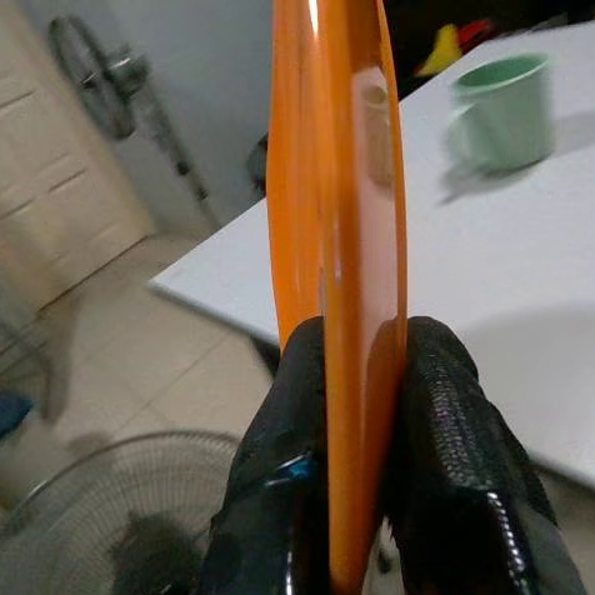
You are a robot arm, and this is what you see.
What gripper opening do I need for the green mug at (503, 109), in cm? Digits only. 8.5
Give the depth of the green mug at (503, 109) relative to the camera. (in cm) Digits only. 41.1
